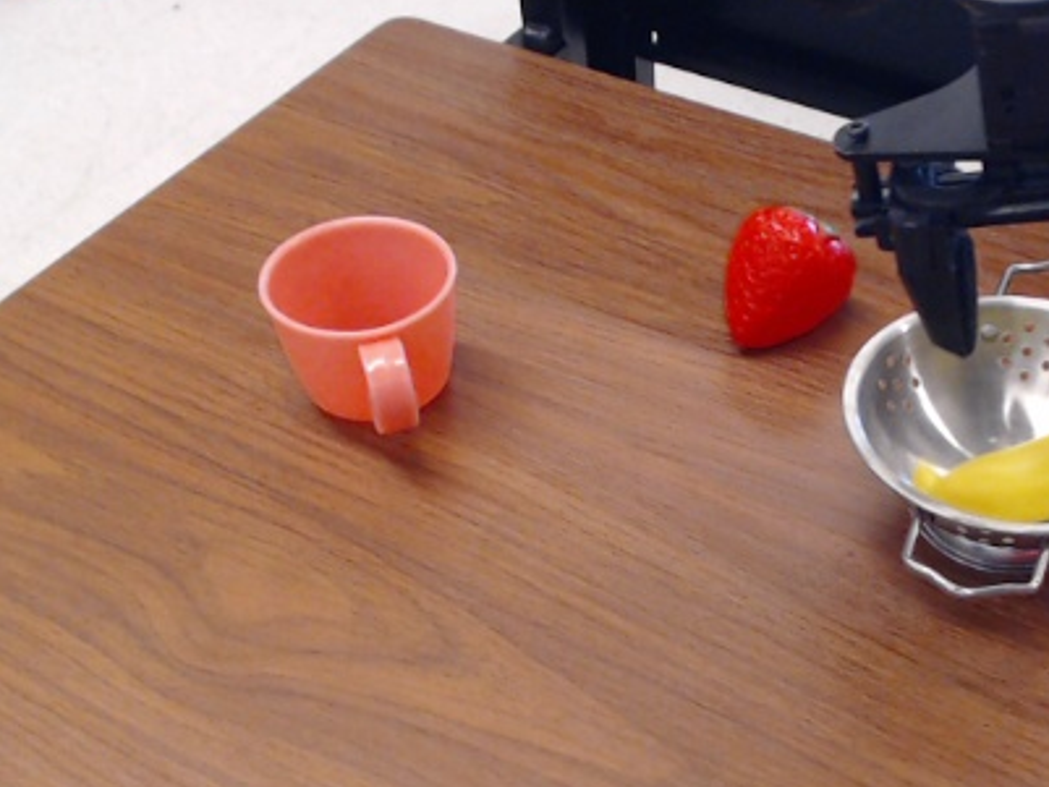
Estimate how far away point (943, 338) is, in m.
0.423
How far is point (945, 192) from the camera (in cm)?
39.6
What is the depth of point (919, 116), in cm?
38.8
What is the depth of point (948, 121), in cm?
38.4
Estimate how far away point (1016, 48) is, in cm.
35.3
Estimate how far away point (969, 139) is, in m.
0.378
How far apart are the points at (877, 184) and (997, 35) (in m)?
0.060
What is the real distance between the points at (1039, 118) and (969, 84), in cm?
3.1
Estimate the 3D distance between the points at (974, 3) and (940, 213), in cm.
6.5
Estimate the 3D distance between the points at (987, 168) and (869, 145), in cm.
3.3
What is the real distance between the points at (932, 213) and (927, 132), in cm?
2.0
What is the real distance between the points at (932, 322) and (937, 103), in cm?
5.7
